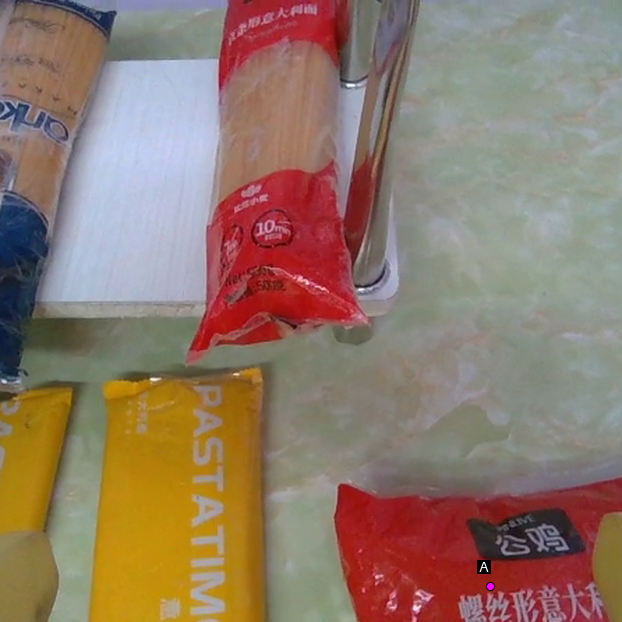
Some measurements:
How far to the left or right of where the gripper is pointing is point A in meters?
0.072m right

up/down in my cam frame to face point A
Down

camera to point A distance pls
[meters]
Approx. 0.223m

